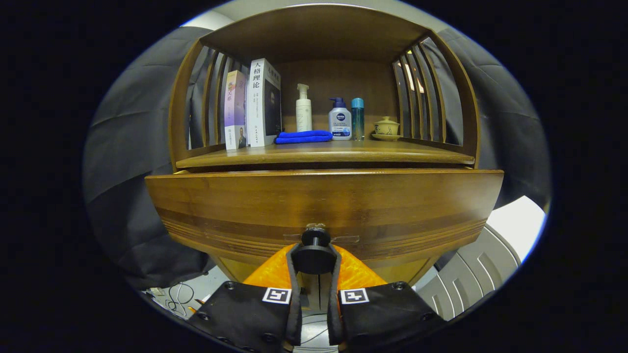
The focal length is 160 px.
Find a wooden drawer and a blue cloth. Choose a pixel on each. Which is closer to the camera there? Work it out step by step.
Wooden drawer: pixel (324, 208), depth ≈ 14.0 cm
Blue cloth: pixel (303, 137), depth ≈ 35.2 cm
Depths: 14.0 < 35.2
Closer to the camera: wooden drawer
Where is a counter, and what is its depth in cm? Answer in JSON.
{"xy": [324, 153], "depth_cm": 19.4}
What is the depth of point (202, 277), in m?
0.612
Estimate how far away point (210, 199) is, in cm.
14.8
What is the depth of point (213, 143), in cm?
32.6
